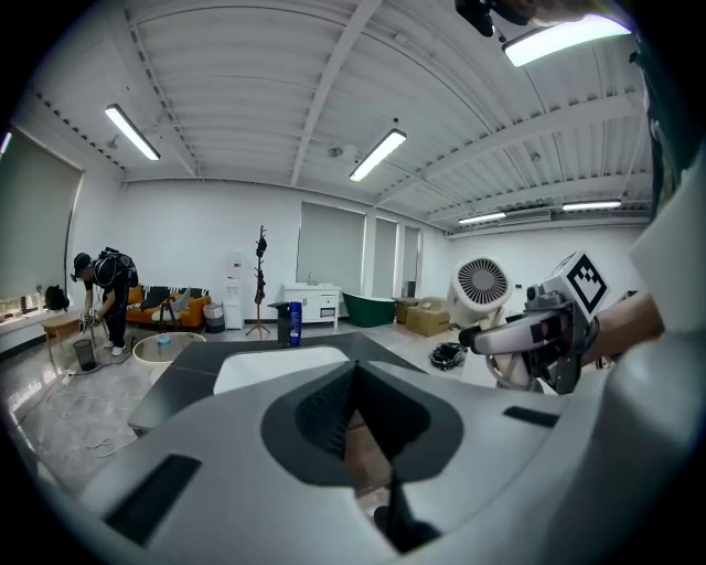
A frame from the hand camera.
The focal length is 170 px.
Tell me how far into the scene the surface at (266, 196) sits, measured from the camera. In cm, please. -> 264
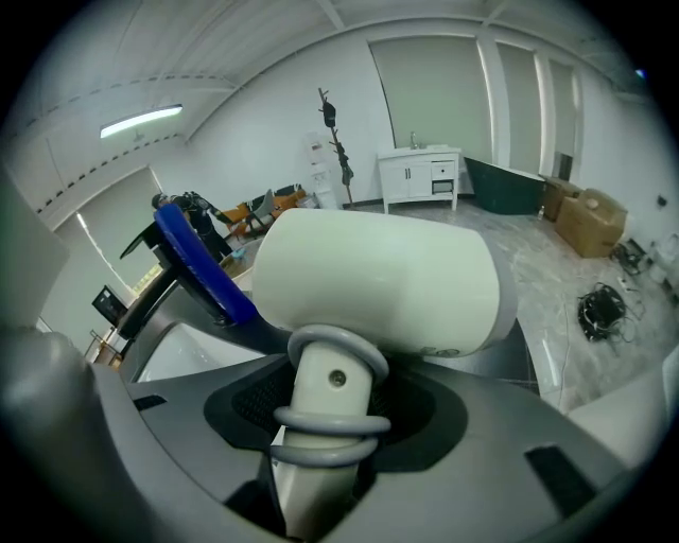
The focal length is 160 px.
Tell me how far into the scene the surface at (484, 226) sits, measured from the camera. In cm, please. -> 130
